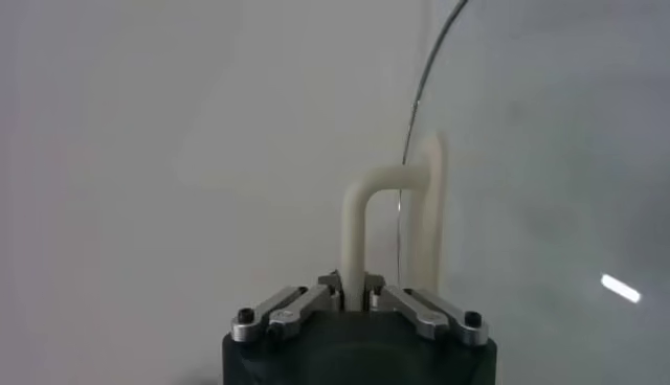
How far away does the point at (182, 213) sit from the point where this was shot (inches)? That's 17.3 in.
